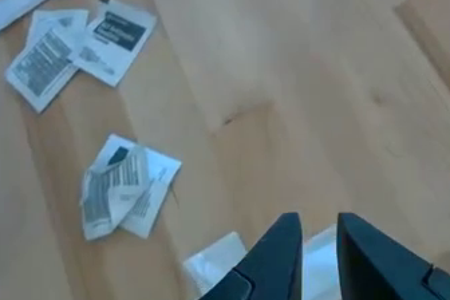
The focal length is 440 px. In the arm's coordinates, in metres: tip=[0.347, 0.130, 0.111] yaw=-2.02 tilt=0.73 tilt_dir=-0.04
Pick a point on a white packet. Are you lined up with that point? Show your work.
White packet: at (119, 31)
Spot straight below the gripper: (386, 266)
Offset right in the picture ≈ -0.173 m
Offset up in the picture ≈ 0.163 m
Picture right, in the arm's axes = (cos(yaw), sin(yaw)) = (cos(-2.02), sin(-2.02)) = (-0.434, -0.901)
Picture up, in the arm's axes = (-sin(yaw), cos(yaw)) = (0.901, -0.434)
Move = offset right × picture right + offset up × picture up = -0.173 × (-0.434, -0.901) + 0.163 × (0.901, -0.434) = (0.222, 0.085) m
New position = tip + move = (0.347, 0.130) + (0.222, 0.085) = (0.569, 0.215) m
Length of the move = √(0.222² + 0.085²) = 0.238 m
Lined up (within 0.02 m)? 0.238 ≥ 0.02, so no
